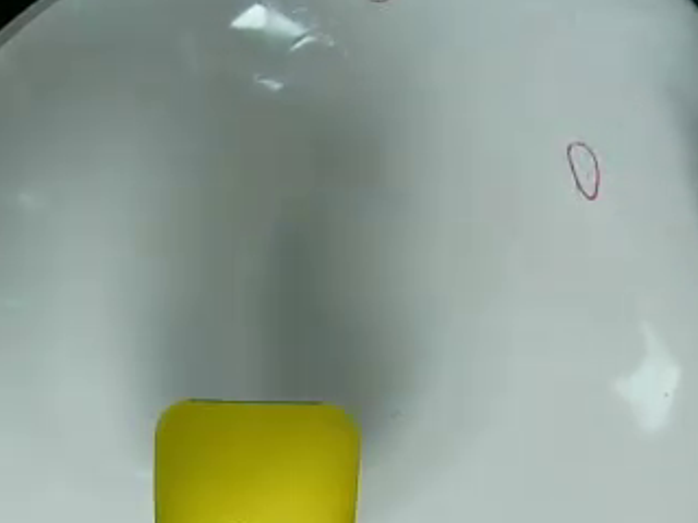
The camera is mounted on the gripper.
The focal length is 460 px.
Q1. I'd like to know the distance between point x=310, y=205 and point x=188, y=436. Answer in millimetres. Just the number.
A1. 124

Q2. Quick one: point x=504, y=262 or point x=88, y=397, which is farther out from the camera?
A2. point x=504, y=262

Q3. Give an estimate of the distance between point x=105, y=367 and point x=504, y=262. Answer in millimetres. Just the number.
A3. 181

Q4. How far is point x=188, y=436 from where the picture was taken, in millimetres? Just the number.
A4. 92

